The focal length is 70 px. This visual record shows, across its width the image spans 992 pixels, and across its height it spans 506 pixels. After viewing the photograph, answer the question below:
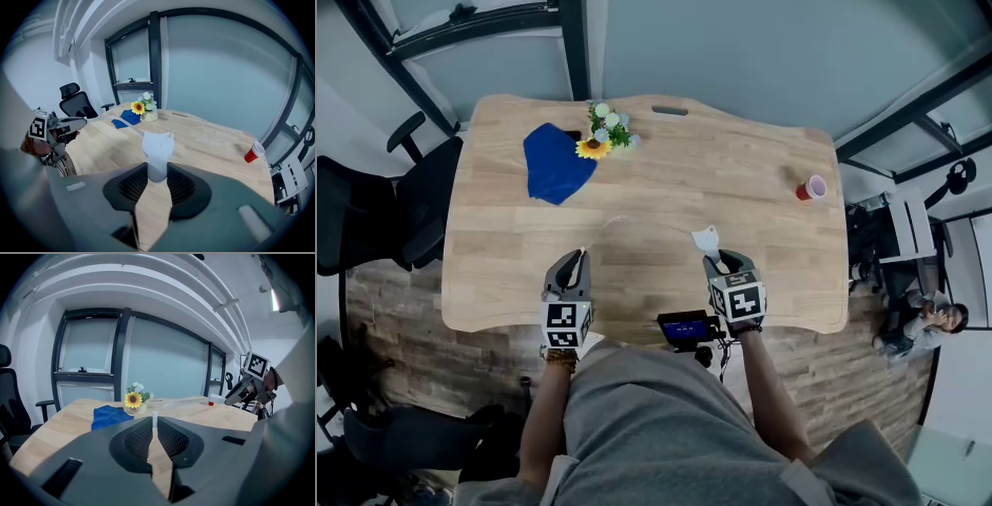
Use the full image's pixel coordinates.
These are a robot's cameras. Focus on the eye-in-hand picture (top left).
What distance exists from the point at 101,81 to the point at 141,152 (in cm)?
135.0

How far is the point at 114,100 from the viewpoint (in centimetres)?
129.4

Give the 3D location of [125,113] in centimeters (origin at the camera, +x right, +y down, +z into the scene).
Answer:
(-26.6, -9.7, 57.5)

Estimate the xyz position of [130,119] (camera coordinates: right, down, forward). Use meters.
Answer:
(-0.194, -0.042, 0.503)

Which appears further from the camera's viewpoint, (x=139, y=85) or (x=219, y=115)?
(x=139, y=85)

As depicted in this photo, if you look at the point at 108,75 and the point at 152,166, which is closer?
the point at 152,166

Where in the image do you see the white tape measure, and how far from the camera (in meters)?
[157, 148], 0.114 meters

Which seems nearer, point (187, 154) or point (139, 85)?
point (187, 154)

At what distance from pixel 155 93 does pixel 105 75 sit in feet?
3.189

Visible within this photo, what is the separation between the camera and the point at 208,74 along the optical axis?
55.8 cm

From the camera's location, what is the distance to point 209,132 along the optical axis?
39.6cm

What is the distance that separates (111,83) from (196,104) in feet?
4.598

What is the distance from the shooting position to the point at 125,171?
0.073 m

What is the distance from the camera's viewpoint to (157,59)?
2.002 feet

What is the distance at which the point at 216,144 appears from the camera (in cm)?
32.0

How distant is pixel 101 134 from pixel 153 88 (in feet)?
2.369

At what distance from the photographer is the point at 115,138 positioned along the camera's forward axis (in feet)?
1.275

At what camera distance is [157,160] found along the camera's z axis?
0.343 ft
